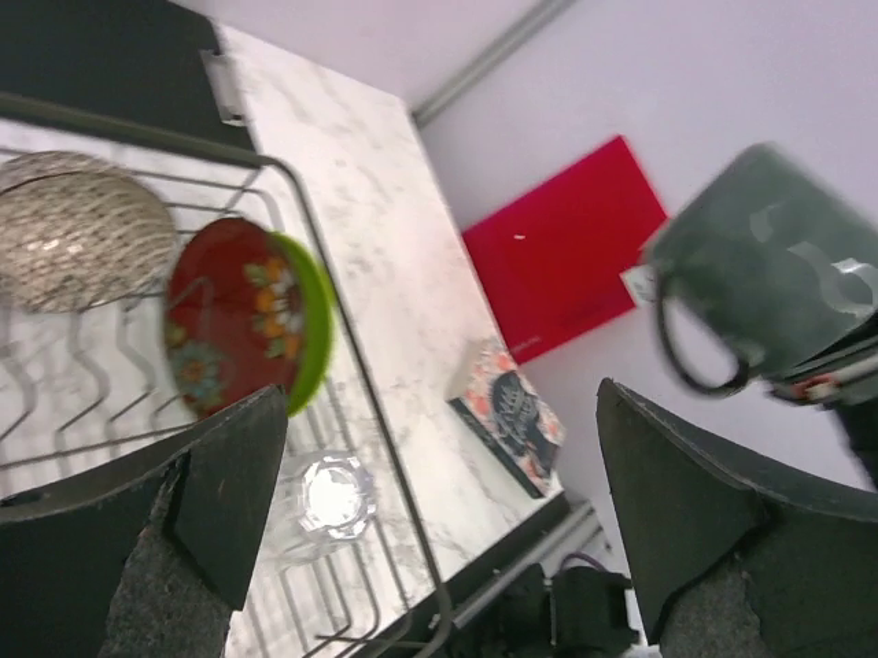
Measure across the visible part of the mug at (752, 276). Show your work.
Actual size ≈ 8.9 cm
Opposite edges: (686, 207), (822, 350)
Size in pixels = √((822 - 686)² + (350 - 207)²) = 197 px
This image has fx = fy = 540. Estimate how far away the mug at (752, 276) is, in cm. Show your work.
Distance = focal length × actual size / size in pixels = 540 × 8.9 / 197 = 24.4 cm
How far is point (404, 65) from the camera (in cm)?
84.5
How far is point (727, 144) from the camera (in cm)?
70.8
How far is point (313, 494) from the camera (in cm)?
35.9
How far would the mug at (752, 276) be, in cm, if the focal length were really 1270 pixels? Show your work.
Distance = focal length × actual size / size in pixels = 1270 × 8.9 / 197 = 57.4 cm
